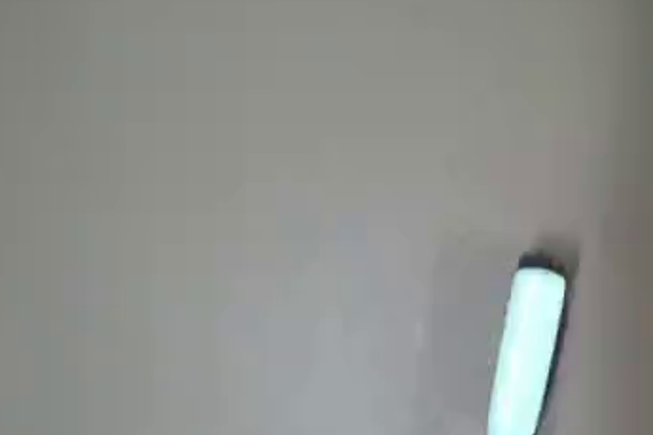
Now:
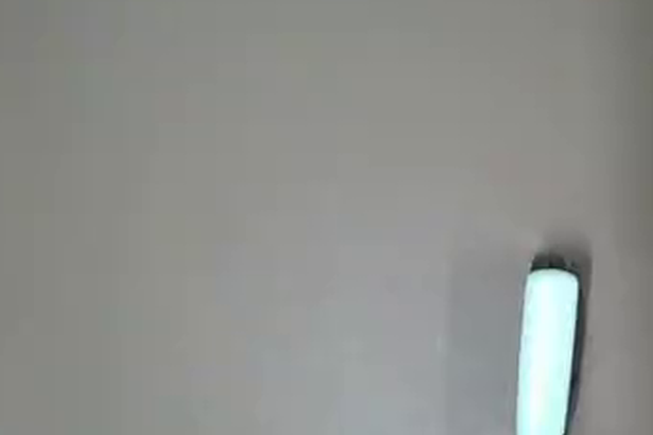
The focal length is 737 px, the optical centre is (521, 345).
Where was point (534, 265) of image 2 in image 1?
[522, 263]
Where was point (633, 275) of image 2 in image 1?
[617, 282]
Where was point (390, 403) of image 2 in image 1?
[362, 387]
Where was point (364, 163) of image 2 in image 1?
[359, 142]
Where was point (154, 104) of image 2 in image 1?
[146, 57]
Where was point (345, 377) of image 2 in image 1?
[318, 356]
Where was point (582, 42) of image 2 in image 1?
[591, 45]
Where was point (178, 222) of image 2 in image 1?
[161, 180]
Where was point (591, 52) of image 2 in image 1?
[599, 56]
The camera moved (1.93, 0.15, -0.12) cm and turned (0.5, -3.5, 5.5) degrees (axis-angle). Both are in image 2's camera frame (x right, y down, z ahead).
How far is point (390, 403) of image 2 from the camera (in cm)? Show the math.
In image 1: (362, 387)
Lens distortion: small
Corrected for the turn = (362, 387) rotated by (-0.5, 3.5, -5.5) degrees = (413, 406)
Disparity in x = 413 - 390 = 23 px
Pixels from centre = 413 - 521 = -108 px
Depth = (focal length × move right - pixels from centre × move ahead) / disparity = (737 × 1.93 - (-108) × (-0.12)) / 23 = (1422.41 - 12.96) / 23 = 1409.45 / 23 = 61.3 cm
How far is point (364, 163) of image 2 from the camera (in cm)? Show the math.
In image 1: (359, 142)
Lens distortion: small
Corrected for the turn = (359, 142) rotated by (-0.5, 3.5, -5.5) degrees = (388, 165)
Disparity in x = 388 - 364 = 24 px
Pixels from centre = 388 - 521 = -133 px
Depth = (focal length × move right - pixels from centre × move ahead) / disparity = (737 × 1.93 - (-133) × (-0.12)) / 24 = (1422.41 - 15.96) / 24 = 1406.45 / 24 = 58.6 cm
